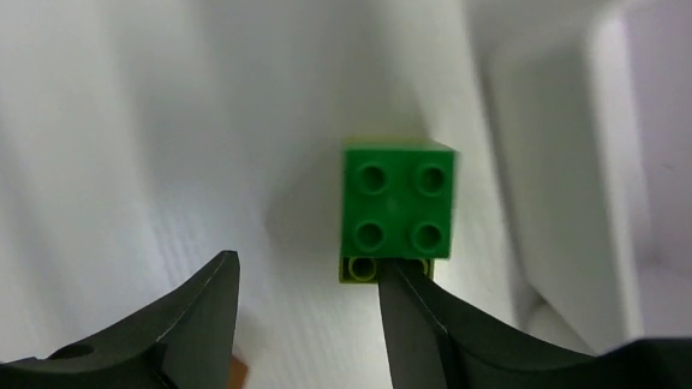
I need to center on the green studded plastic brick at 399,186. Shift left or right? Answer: Right.
